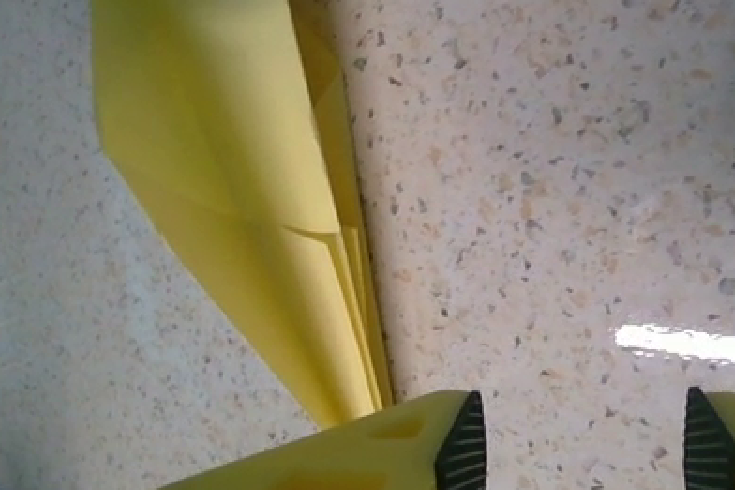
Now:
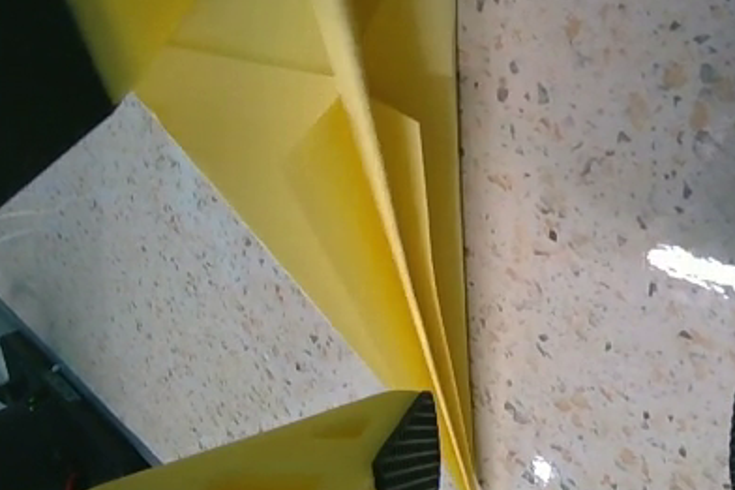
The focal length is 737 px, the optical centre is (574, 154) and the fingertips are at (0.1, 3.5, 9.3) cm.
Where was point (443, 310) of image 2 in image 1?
[376, 378]
